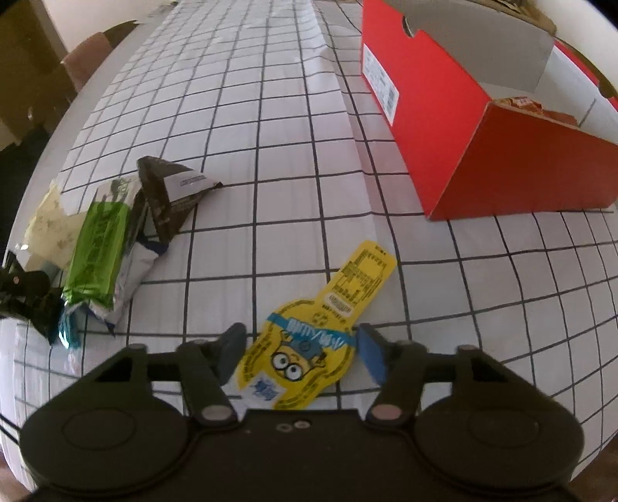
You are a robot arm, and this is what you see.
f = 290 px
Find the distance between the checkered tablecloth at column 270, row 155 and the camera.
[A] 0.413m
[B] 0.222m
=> [B] 0.222m
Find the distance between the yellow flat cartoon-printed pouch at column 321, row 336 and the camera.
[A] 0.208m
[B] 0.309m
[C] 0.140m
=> [C] 0.140m
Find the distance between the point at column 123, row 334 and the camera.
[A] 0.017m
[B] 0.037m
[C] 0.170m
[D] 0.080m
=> [C] 0.170m
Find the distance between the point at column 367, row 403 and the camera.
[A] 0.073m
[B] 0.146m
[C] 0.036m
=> [B] 0.146m
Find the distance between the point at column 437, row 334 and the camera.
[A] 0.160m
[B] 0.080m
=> [A] 0.160m
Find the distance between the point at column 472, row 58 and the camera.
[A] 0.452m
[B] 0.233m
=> [B] 0.233m
